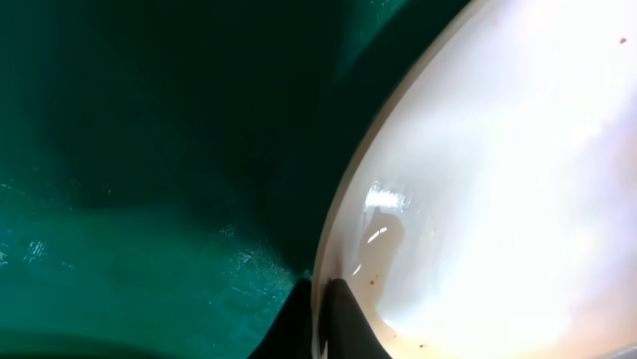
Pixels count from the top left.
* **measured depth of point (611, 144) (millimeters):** 93
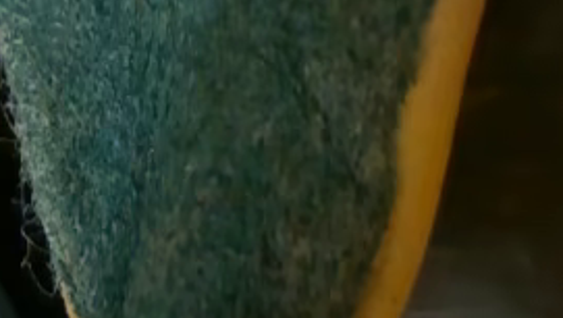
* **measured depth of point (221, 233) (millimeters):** 73
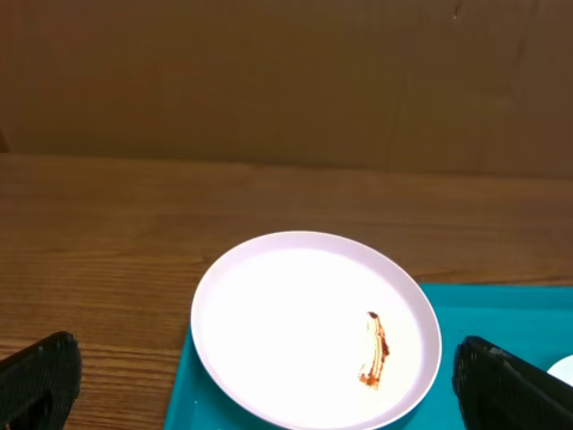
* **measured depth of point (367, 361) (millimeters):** 287
